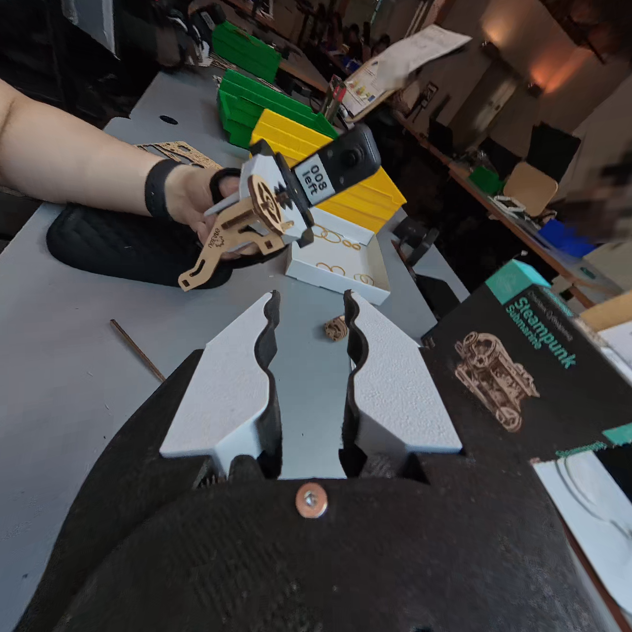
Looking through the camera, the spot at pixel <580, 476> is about 36.2 centimeters away.
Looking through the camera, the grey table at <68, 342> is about 22.7 centimeters away.
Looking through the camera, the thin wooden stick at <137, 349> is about 23.9 centimeters away.
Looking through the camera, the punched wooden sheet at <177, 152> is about 48.9 centimeters away.
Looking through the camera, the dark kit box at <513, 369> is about 29.8 centimeters away.
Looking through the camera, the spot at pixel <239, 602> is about 3.9 centimeters away.
